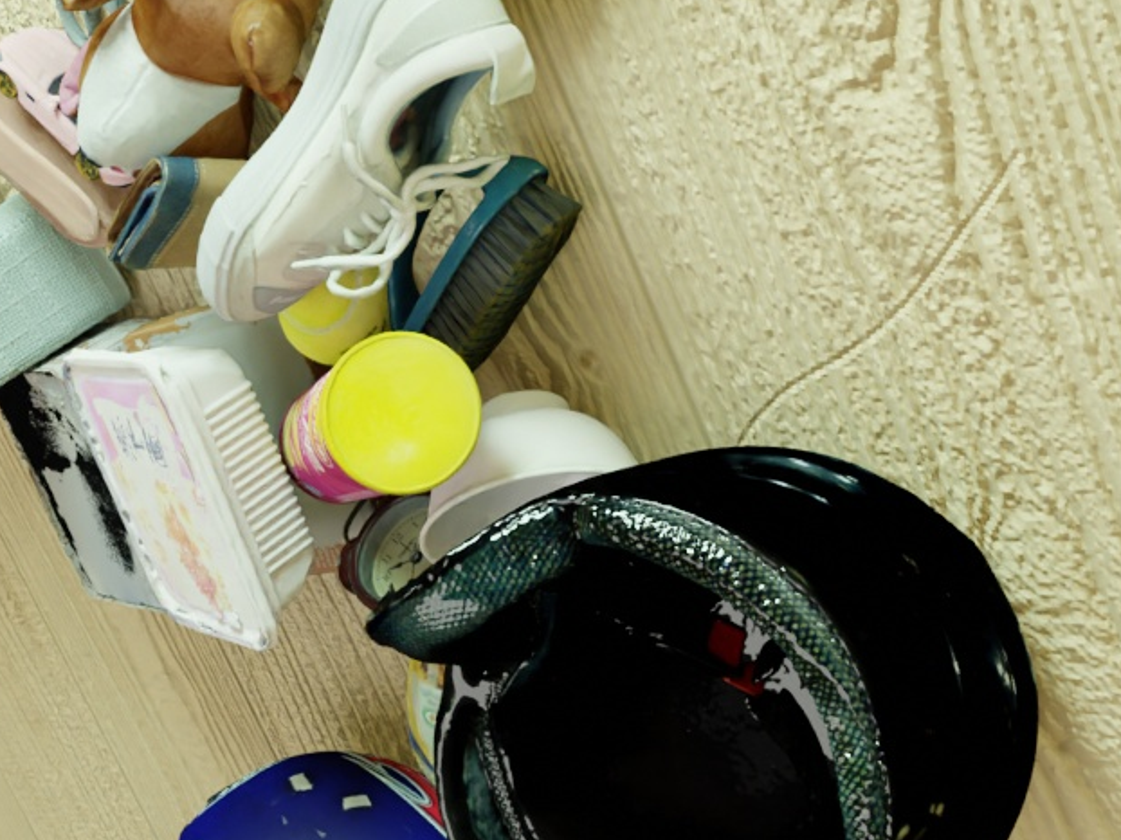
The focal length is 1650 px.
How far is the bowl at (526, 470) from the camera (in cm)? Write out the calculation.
Opposite edges: (417, 542), (623, 442)
Real span parallel to the image plane ≈ 11.2 cm
Apparent span = sqrt((623 - 417)^2 + (542 - 442)^2) = 229 px
Depth = focal length * real span / apparent span = 1650 * 11.2 / 229 = 80.7 cm
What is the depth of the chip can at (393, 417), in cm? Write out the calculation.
Opposite edges: (284, 418), (482, 418)
Real span parallel to the image plane ≈ 9.8 cm
Apparent span = 482 - 284 = 198 px
Depth = focal length * real span / apparent span = 1650 * 9.8 / 198 = 81.7 cm
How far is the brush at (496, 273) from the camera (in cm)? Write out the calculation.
Opposite edges: (539, 162), (426, 334)
Real span parallel to the image plane ≈ 9.8 cm
Apparent span = sqrt((539 - 426)^2 + (334 - 162)^2) = 206 px
Depth = focal length * real span / apparent span = 1650 * 9.8 / 206 = 78.5 cm
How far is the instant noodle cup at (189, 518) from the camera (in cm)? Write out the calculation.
Opposite edges: (145, 349), (265, 650)
Real span parallel to the image plane ≈ 17.9 cm
Apparent span = sqrt((265 - 145)^2 + (650 - 349)^2) = 324 px
Depth = focal length * real span / apparent span = 1650 * 17.9 / 324 = 91.2 cm
